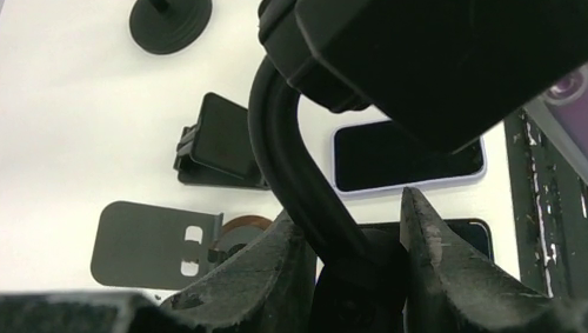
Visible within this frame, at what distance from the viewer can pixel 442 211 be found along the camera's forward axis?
469mm

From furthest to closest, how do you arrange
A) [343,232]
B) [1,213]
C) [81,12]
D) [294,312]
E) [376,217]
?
[81,12] → [1,213] → [376,217] → [343,232] → [294,312]

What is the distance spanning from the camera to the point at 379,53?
72mm

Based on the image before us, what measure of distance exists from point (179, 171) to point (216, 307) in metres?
0.518

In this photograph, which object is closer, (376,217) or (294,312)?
(294,312)

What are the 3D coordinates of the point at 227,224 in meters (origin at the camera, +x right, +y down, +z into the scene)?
(-0.066, 0.059, 0.546)

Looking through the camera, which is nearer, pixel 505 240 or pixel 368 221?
pixel 505 240

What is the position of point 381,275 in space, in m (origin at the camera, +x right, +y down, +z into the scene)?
(0.019, 0.023, 0.108)

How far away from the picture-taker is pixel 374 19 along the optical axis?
2.70 inches

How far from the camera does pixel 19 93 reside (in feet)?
2.406

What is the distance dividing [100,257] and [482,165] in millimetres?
335

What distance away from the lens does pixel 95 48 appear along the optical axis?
2.326ft

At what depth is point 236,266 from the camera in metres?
0.093

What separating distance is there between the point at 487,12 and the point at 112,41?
705mm

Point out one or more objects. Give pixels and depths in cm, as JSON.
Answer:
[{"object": "phone stand", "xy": [284, 135], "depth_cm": 9.8}]

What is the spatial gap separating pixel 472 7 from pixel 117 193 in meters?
0.597

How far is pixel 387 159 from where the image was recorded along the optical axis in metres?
0.498

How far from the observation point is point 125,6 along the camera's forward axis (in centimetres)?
71.7
